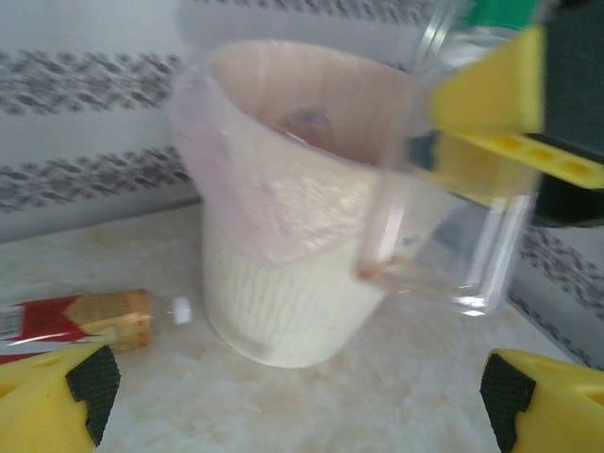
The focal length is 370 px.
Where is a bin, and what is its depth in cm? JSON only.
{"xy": [283, 283], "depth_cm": 32.8}
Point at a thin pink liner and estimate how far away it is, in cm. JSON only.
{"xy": [217, 151], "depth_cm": 24.8}
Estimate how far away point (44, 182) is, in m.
0.48
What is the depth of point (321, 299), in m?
0.34
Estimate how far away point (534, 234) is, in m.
0.64
